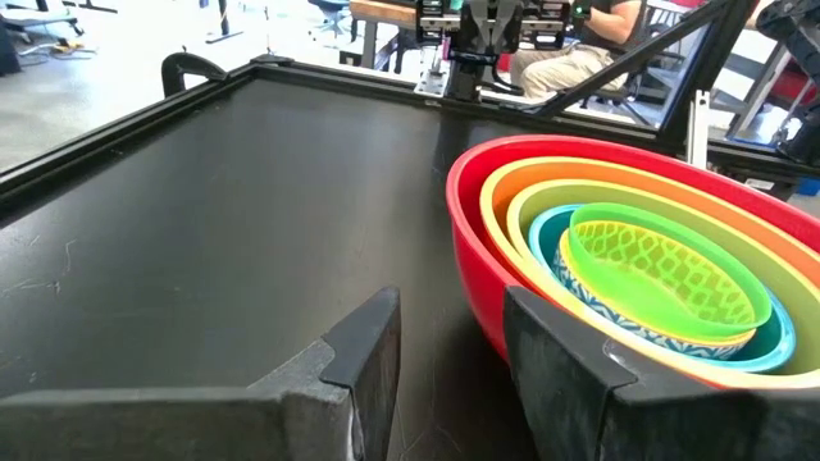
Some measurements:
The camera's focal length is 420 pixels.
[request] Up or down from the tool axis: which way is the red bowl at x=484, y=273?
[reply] It's down in the gripper's frame.
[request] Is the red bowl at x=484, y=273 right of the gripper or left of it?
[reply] Pretty sure it's right.
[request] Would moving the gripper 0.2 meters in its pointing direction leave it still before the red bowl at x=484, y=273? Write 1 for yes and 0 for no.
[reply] 0
